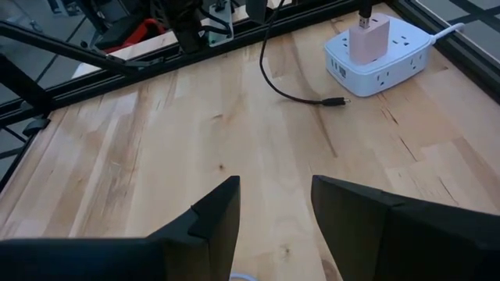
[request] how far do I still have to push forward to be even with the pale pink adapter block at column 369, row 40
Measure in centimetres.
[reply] 21.9cm.
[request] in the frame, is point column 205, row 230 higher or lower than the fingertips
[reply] Lower.
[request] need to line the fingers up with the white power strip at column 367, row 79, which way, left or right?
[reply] Right.
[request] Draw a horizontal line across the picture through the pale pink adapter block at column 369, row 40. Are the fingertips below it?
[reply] Yes.
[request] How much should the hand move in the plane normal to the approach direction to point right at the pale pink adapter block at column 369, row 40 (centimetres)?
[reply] Right: 12.6cm, up: 6.4cm.
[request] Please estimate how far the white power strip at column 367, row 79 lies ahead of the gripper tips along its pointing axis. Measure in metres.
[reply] 0.218m.
